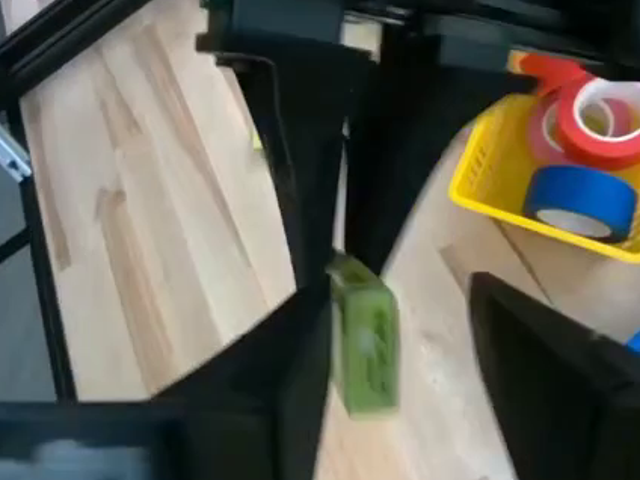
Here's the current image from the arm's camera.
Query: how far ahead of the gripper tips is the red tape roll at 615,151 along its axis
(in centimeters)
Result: 17.6 cm
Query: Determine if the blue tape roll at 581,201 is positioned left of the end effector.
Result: no
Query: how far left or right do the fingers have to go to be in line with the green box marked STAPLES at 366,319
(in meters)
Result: 0.010 m to the left
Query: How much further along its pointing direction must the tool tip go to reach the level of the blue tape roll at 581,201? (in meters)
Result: 0.155 m
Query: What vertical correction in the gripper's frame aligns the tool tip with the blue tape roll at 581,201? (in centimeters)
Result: 2.8 cm down
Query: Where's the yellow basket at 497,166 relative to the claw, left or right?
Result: right
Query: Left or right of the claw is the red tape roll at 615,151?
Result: right
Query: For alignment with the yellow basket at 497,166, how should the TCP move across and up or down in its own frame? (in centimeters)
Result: 7.7 cm to the right, then 2.7 cm down
